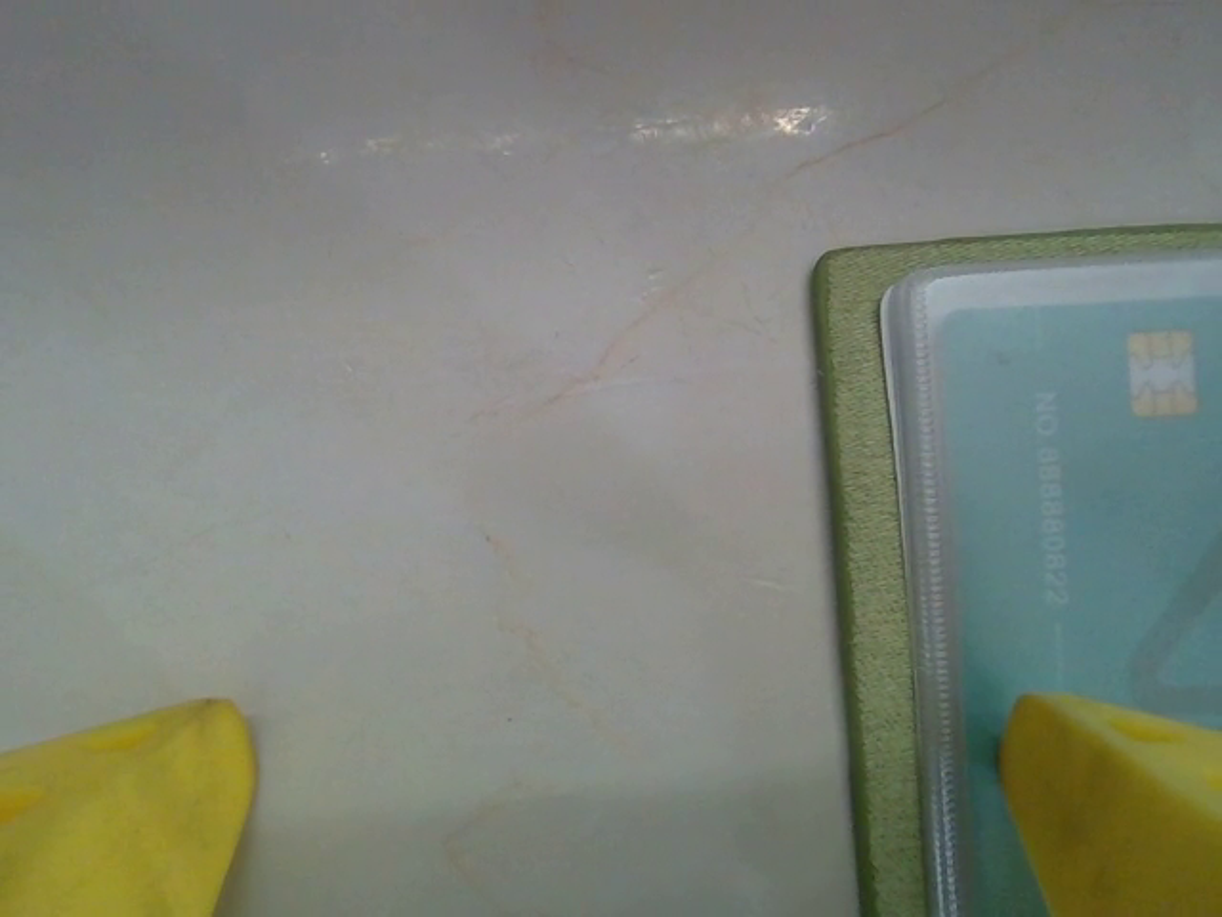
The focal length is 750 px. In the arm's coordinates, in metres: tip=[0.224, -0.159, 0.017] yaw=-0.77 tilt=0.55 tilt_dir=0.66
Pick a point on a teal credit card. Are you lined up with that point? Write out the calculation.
Teal credit card: at (1062, 425)
Where the gripper would land: (621, 728)
Offset right in the image ≈ 0.061 m
Offset up in the image ≈ 0.039 m
Image right, in the arm's axes = (cos(yaw), sin(yaw)) = (cos(-0.77), sin(-0.77)) = (0.718, -0.696)
Image up, in the arm's axes = (-sin(yaw), cos(yaw)) = (0.696, 0.718)
Move = offset right × image right + offset up × image up = 0.061 × (0.718, -0.696) + 0.039 × (0.696, 0.718) = (0.071, -0.014) m
Goal = tip + move = (0.224, -0.159) + (0.071, -0.014) = (0.295, -0.173) m
Length of the move = √(0.071² + (-0.014)²) = 0.072 m
Lined up (within 0.02 m)? 0.072 ≥ 0.02, so no
